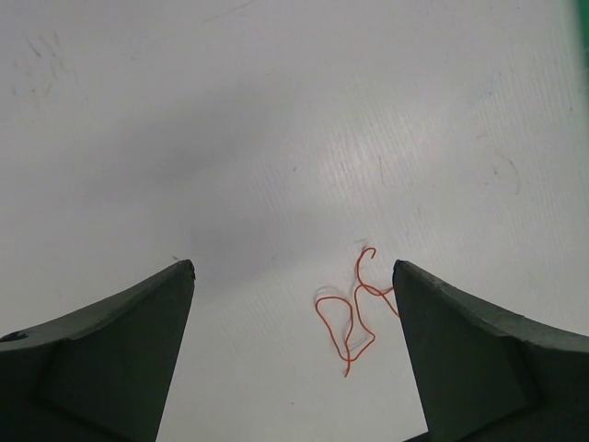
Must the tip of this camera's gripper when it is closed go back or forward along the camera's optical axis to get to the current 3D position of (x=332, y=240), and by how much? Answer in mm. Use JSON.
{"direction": "forward", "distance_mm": 183}

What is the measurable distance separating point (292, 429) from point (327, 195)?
24.1cm

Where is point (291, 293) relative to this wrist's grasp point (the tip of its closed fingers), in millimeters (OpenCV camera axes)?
(-3, 45, 190)

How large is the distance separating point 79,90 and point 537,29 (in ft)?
1.293

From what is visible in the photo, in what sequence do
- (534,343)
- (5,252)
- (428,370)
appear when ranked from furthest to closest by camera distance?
(5,252) > (428,370) > (534,343)

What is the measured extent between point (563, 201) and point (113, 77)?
16.51 inches

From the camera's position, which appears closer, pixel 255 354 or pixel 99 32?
pixel 99 32

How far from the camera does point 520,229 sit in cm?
34.1

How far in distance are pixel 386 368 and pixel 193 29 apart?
0.356 metres

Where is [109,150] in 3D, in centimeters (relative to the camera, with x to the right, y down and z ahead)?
(-16.1, -6.5, 30.8)

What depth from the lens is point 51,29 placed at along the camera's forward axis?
0.951 ft

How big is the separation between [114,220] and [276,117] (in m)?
0.170

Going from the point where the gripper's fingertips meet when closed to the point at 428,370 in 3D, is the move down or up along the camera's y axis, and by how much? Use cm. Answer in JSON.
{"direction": "down", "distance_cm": 2.8}

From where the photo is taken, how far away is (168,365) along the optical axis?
121 mm

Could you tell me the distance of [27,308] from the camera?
1.080 ft

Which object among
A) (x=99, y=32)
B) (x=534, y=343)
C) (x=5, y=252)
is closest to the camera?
(x=534, y=343)

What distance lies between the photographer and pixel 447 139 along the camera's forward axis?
1.055 feet

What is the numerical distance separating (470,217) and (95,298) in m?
0.357

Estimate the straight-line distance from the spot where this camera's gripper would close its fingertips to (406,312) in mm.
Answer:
48

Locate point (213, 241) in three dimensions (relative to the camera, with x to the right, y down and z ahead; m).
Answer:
(-0.075, 0.014, 0.327)

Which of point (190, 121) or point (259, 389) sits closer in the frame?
point (190, 121)

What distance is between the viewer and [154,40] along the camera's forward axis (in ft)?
0.968

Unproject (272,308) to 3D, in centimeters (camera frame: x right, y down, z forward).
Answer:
(-2.2, 7.7, 34.1)

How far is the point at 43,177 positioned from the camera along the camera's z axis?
31.0 cm

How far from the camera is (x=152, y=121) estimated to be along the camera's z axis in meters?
0.306

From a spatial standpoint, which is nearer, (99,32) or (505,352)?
(505,352)

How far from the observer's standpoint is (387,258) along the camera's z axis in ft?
1.111
